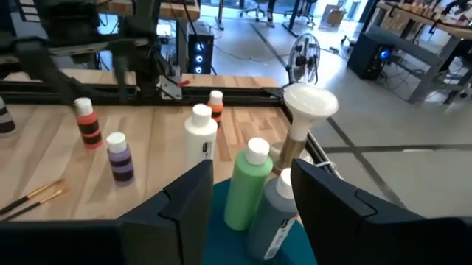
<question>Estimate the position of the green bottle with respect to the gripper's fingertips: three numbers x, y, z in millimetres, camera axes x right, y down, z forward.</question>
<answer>(13, 25, 194)</answer>
